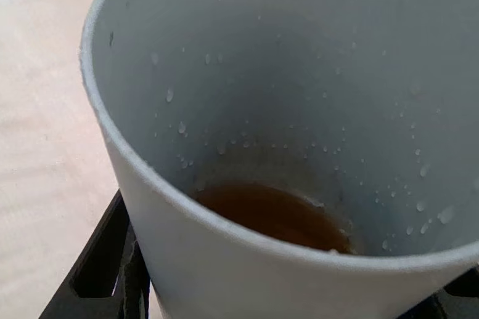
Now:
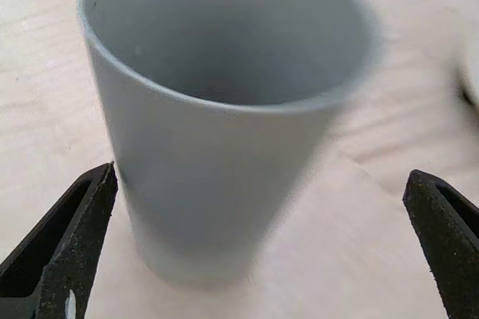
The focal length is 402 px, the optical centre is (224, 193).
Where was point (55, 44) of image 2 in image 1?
[86, 95]
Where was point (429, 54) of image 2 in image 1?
out of view
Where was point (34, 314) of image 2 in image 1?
on the gripper
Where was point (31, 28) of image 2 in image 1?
[59, 77]
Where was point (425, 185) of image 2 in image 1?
on the gripper
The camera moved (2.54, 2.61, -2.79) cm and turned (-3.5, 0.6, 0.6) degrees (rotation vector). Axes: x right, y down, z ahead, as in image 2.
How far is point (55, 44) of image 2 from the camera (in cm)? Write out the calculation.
Same point in image 1: (86, 95)
Lens distortion: small
With the camera's turn undone = (86, 95) rotated by (3.5, -0.6, -0.6) degrees = (78, 70)
Shift in y = 70 - 44 = 26 px
Pixels from centre = 70 - 193 = -123 px
Depth = (focal length * move down - pixels from centre * move ahead) / shift = (402 * 2.61 - (-123) * (-2.79)) / 26 = (1049.22 - 343.17) / 26 = 706.05 / 26 = 27.2 cm
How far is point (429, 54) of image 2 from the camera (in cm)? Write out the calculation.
Same point in image 1: out of view, so can't triangulate
Estimated depth ≈ 32.0 cm
